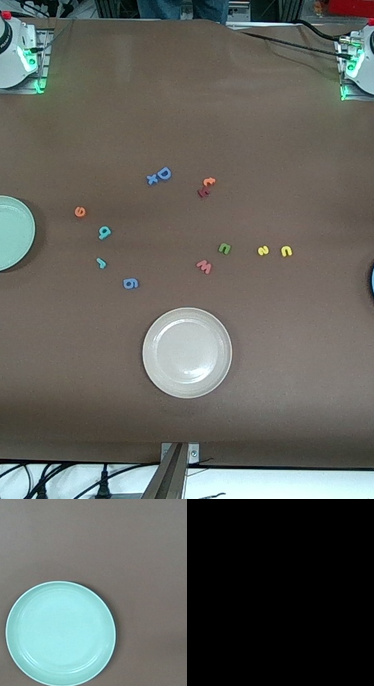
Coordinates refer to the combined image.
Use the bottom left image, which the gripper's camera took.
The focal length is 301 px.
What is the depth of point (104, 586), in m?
0.544
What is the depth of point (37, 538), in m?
0.535
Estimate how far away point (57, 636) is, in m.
0.563
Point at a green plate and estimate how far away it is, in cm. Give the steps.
Pixel: (60, 634)
Endpoints: (5, 634), (115, 634)
Size in pixels = 115 − 5 = 110 px
Actual size ≈ 19.9 cm
Depth = focal length × actual size / size in pixels = 301 × 19.9 / 110 = 54.5 cm
